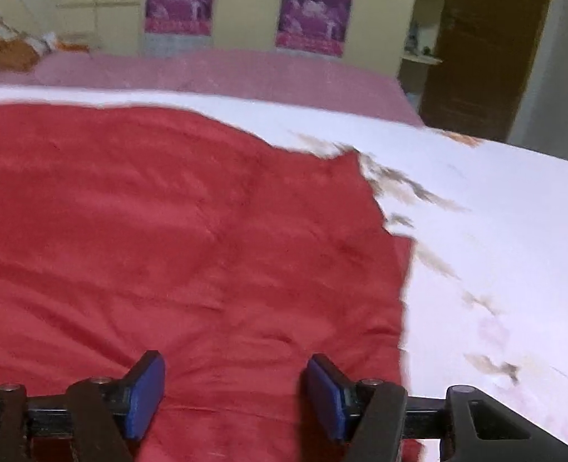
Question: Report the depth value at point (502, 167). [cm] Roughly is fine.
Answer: 48 cm

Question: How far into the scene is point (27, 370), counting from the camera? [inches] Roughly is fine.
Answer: 5 in

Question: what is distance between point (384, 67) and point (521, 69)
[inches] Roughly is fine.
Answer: 51 in

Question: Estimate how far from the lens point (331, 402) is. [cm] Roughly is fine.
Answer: 10 cm

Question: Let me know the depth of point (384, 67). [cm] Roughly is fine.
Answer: 223 cm

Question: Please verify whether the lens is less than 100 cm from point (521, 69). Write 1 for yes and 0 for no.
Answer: 0

